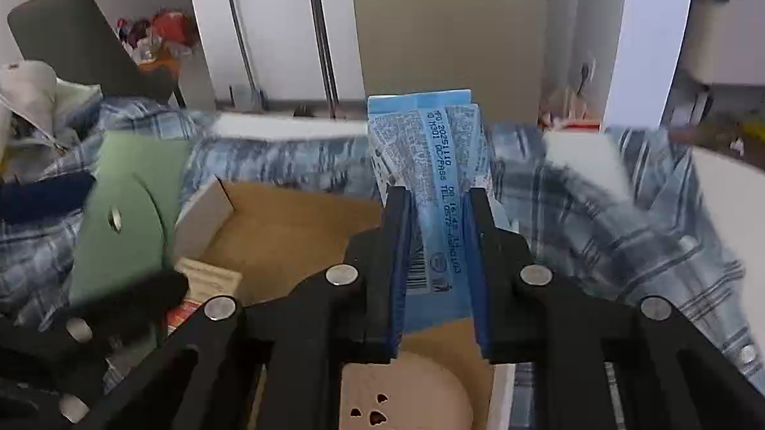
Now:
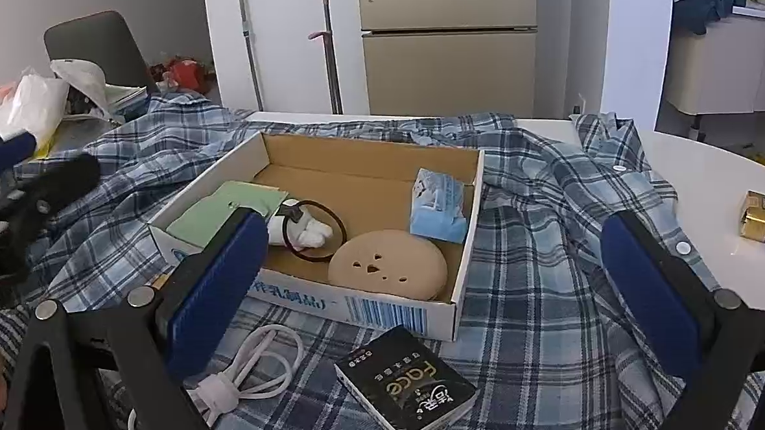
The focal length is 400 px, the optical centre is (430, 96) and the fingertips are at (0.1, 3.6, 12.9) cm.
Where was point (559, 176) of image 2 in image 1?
[621, 268]
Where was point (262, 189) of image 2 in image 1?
[221, 277]
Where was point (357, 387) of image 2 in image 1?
out of view
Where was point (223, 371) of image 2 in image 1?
out of view
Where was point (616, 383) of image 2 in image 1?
out of view
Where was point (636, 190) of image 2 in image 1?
[706, 279]
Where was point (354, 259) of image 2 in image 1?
[352, 404]
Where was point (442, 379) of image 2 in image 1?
out of view
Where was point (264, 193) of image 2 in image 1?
[224, 284]
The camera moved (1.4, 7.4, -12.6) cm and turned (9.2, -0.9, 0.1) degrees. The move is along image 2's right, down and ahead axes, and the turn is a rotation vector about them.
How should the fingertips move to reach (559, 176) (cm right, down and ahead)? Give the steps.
Same point in image 1: (621, 268)
Lens distortion: too large to triangulate
Depth by eye: about 31.5 cm
Right of the camera: about 10.7 cm
Down from the camera: about 6.6 cm
Offset = (right, down, depth) - fingertips = (10.7, 6.6, 31.5) - (0.1, 3.6, 12.9) = (10.6, 3.0, 18.6) cm
Would the fingertips close on that exact spot? no
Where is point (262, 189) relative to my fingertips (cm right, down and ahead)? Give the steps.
Same point in image 1: (221, 277)
Lens distortion: too large to triangulate
Depth by eye: about 32.7 cm
Right of the camera: about -15.0 cm
Down from the camera: about 8.3 cm
Offset = (right, down, depth) - fingertips = (-15.0, 8.3, 32.7) - (0.1, 3.6, 12.9) = (-15.1, 4.7, 19.8) cm
Would the fingertips close on that exact spot? no
